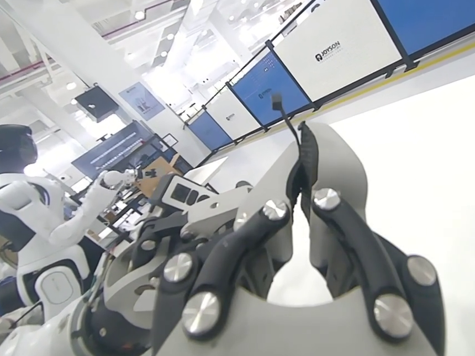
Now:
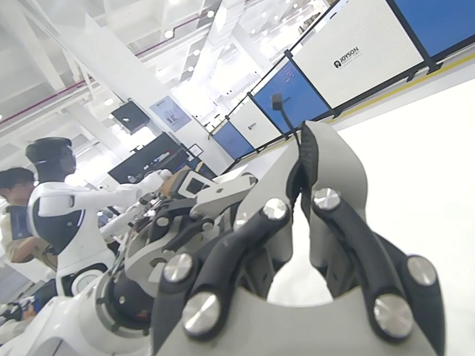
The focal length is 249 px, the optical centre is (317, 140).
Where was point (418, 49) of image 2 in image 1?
[397, 47]
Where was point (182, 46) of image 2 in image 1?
[154, 28]
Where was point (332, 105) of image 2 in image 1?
[312, 98]
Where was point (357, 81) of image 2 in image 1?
[337, 75]
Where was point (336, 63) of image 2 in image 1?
[318, 56]
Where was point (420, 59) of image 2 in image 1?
[398, 56]
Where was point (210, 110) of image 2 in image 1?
[185, 99]
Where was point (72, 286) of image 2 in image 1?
[35, 284]
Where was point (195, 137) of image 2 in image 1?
[169, 126]
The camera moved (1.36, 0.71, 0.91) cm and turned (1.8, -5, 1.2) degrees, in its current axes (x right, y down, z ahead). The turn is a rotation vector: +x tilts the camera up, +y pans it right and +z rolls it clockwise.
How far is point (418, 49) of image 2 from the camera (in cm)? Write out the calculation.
In image 1: (397, 47)
Lens distortion: small
Without the rotation = (397, 47) rotated by (-1.8, 5, -1.2) degrees = (419, 51)
Shift in y = 51 - 49 = 2 px, too small to triangulate
Depth by eye ≈ 225.2 cm
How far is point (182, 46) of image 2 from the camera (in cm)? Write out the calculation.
In image 1: (154, 28)
Lens distortion: small
Without the rotation = (154, 28) rotated by (-1.8, 5, -1.2) degrees = (183, 46)
Shift in x = 183 - 182 = 1 px, too small to triangulate
Depth by eye ≈ 516.3 cm
